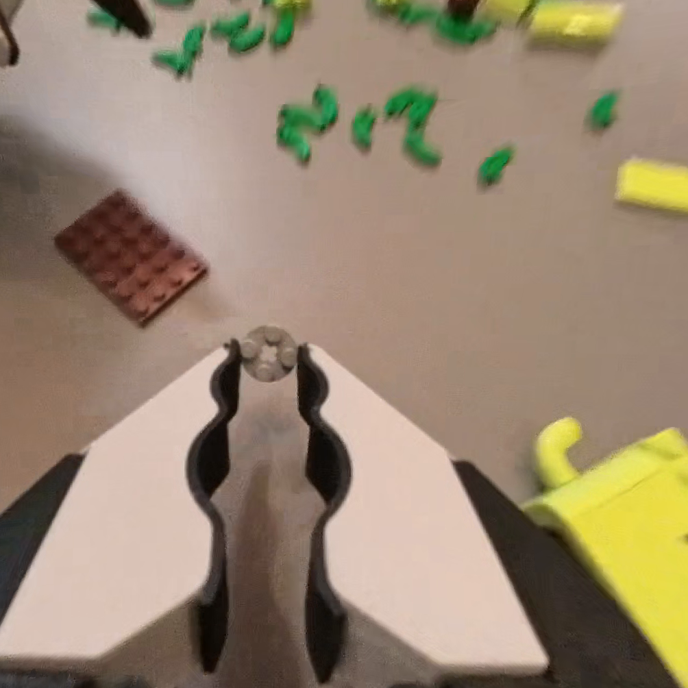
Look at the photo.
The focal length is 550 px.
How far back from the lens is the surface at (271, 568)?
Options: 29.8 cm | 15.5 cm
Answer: 15.5 cm
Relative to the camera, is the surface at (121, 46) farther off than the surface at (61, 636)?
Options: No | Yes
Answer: Yes
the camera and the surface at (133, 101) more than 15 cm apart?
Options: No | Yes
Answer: Yes
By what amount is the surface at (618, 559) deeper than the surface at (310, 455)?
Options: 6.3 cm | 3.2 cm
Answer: 3.2 cm
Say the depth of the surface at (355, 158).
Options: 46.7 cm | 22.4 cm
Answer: 22.4 cm
